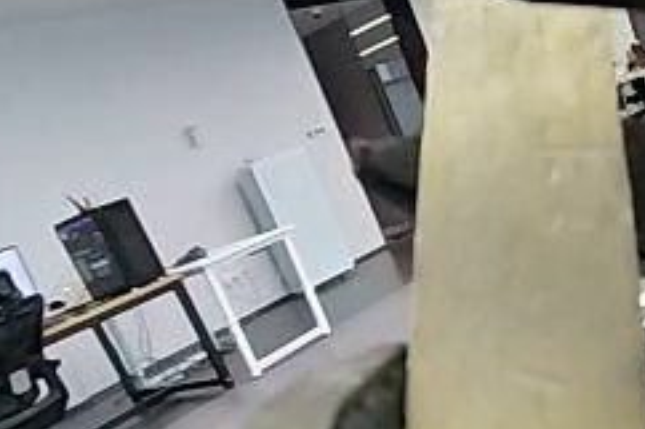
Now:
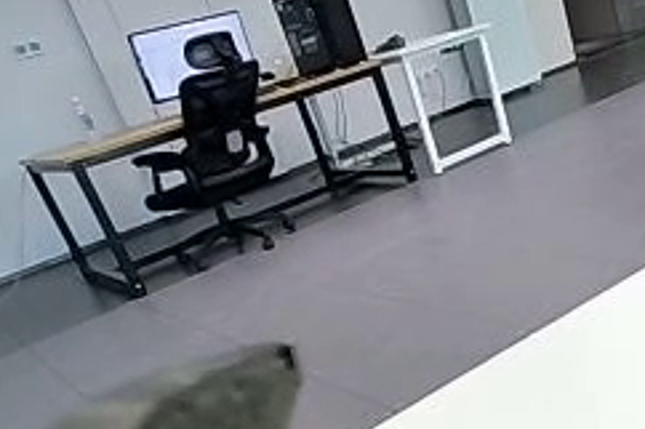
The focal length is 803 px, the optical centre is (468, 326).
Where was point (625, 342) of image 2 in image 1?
out of view
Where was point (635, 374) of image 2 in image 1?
out of view
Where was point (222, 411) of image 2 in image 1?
on the gripper
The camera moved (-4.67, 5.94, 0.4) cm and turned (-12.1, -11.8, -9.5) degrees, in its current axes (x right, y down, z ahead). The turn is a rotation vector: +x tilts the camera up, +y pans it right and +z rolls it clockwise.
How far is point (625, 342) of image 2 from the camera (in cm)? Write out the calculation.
Same point in image 1: out of view, so can't triangulate
Depth by eye: about 49.6 cm
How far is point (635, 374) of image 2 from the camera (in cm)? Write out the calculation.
Same point in image 1: out of view, so can't triangulate
Depth by eye: about 46.1 cm
